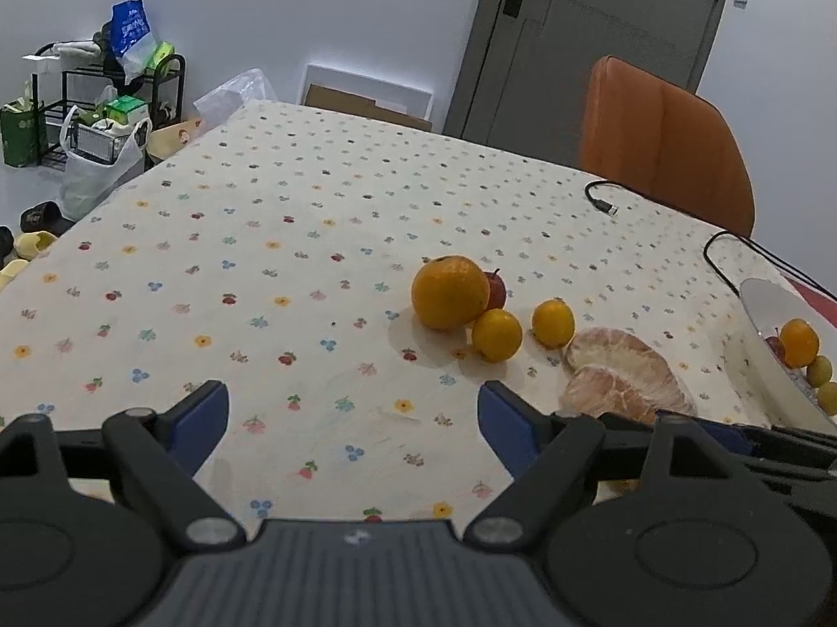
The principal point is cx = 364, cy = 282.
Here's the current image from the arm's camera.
Q1. Express the location of the fruit group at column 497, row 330 relative to the camera as a 3D vector in cm, with the axes being x forward, y left, z up.
A1. (22.3, -6.6, -2.7)

